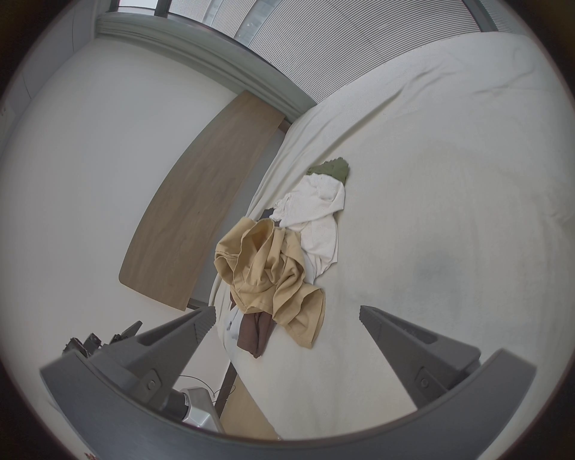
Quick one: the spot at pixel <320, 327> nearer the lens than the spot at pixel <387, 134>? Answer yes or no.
yes
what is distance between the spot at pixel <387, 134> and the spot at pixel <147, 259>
Approximately 41.2 inches.
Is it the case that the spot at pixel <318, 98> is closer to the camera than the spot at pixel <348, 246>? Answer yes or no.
no
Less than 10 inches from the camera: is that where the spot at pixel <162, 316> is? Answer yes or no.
no
